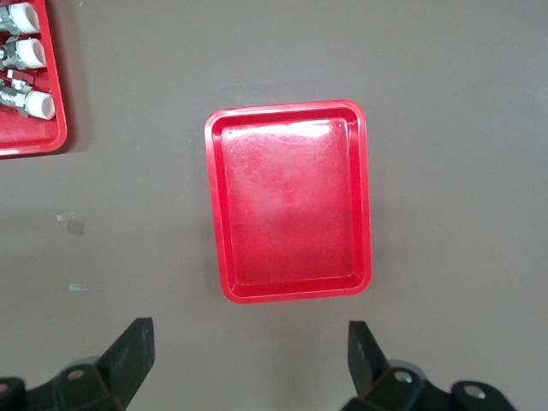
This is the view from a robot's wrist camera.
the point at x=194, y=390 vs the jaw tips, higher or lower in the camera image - lower
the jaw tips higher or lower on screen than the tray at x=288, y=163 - lower
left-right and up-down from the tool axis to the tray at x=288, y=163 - right by 3.5 cm, up by 8.7 cm
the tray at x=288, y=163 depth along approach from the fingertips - 42.2 cm
